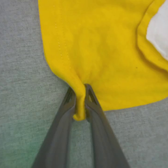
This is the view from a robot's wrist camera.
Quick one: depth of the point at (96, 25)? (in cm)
9.6 cm
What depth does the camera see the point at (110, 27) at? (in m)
0.096 m
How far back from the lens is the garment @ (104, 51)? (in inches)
3.7 in
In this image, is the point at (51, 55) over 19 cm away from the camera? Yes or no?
no
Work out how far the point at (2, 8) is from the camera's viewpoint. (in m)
0.088 m
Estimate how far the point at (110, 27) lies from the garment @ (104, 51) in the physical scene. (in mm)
22 mm
